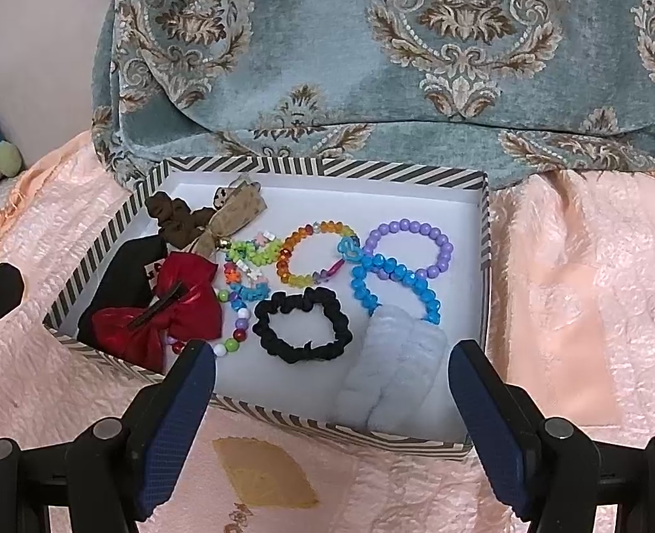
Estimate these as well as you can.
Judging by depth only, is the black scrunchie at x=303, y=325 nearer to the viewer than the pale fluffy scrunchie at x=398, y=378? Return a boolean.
false
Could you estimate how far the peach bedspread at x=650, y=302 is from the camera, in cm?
24.5 cm
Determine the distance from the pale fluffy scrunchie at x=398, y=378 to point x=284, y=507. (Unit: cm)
10.0 cm
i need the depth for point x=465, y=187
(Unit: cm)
32.8 cm
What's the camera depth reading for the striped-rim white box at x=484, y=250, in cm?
27.3 cm
